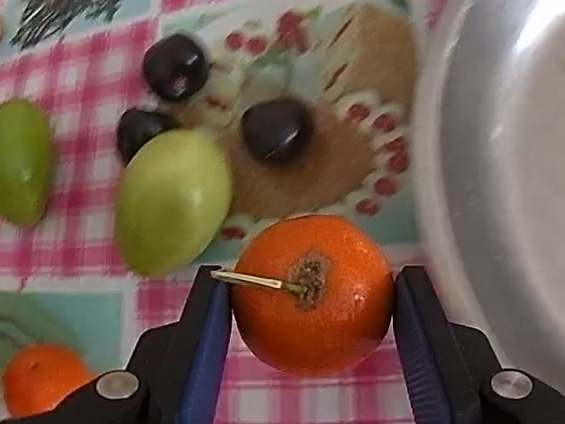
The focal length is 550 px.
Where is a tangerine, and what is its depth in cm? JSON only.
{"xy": [321, 328], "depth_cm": 11.0}
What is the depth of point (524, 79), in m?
0.194
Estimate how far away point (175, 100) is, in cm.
22.4
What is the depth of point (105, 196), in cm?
22.6
